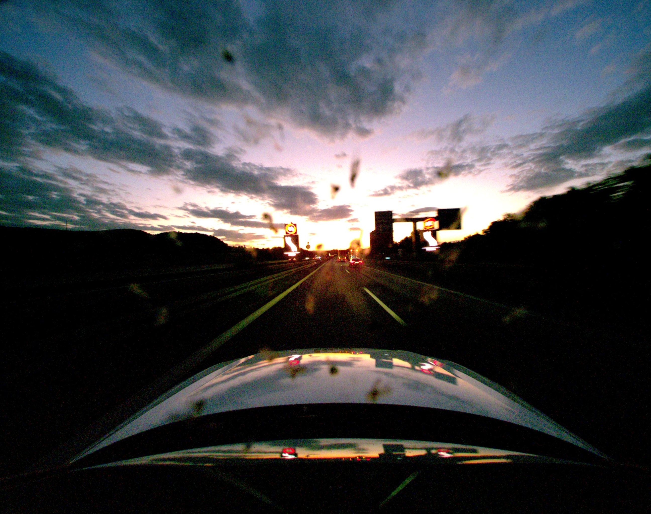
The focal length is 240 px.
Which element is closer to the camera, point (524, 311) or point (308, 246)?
point (524, 311)

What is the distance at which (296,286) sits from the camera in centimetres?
1339

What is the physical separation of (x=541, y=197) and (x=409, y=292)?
51.8 metres

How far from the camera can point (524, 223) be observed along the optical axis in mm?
46759

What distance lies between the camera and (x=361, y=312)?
6665mm

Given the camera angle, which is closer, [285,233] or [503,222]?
[285,233]

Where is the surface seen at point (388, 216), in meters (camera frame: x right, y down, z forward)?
(9.51, -6.25, 39.35)

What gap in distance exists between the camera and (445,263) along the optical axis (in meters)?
20.6

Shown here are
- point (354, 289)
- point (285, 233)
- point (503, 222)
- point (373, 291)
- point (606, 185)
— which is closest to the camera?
point (373, 291)

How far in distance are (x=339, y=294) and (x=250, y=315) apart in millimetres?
4445

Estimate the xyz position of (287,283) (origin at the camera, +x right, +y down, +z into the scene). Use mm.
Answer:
(-2514, 1611, 14372)

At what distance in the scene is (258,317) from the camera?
629cm

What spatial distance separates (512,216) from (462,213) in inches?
1311

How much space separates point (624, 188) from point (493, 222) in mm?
48493

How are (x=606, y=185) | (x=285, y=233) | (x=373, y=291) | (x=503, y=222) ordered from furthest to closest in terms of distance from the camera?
1. (x=503, y=222)
2. (x=606, y=185)
3. (x=285, y=233)
4. (x=373, y=291)

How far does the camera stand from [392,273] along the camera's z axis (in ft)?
74.3

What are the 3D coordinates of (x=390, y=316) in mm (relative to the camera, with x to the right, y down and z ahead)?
(1545, 1538, 6191)

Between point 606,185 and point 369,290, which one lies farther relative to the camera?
point 606,185

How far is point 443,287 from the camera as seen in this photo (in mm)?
11803

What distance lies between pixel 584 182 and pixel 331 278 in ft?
142

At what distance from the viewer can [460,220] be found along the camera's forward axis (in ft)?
128

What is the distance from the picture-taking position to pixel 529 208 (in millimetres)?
45987

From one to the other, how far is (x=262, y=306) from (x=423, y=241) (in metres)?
23.9
